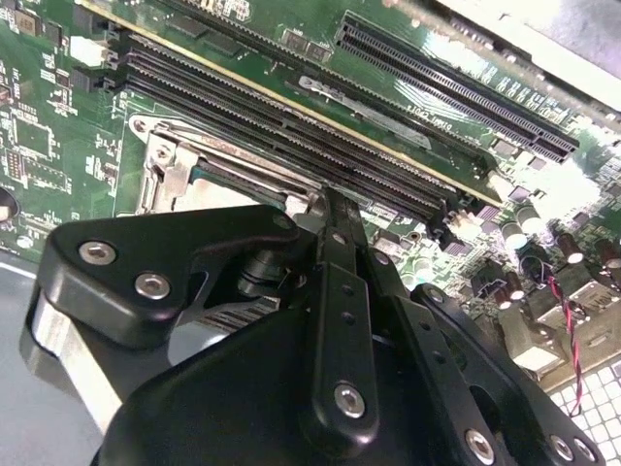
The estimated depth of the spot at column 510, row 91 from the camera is 13.1 cm.
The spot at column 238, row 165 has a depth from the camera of 16.0 cm.
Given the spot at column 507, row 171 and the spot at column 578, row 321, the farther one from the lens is the spot at column 578, row 321.
